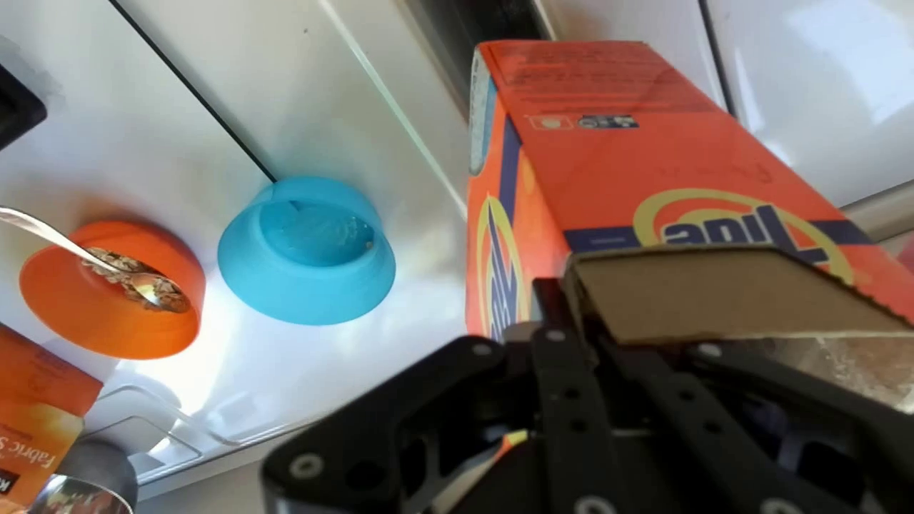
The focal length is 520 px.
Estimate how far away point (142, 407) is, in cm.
55.1
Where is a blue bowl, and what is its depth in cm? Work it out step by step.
Position in the image: (307, 285)
Endpoints: (226, 284), (382, 225)
Span in the image = sqrt((382 - 226)^2 + (284 - 225)^2) = 167 px
Actual span ≈ 12.2 cm
Distance from the camera = focal length * actual span / span in the image = 520 * 12.2 / 167 = 38.0 cm
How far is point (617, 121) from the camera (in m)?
0.206
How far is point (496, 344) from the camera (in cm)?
12.3
